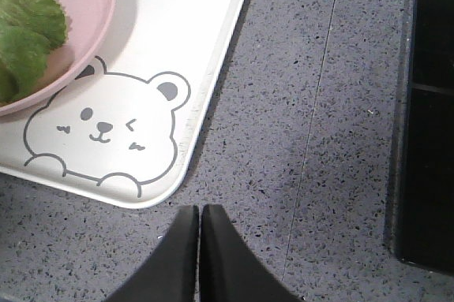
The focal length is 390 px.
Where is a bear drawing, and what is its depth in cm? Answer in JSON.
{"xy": [107, 127], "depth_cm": 27.8}
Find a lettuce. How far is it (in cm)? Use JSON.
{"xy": [5, 30], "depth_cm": 28.8}
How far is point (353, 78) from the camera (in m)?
0.287
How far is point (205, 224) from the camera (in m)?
0.101
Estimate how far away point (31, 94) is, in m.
0.284
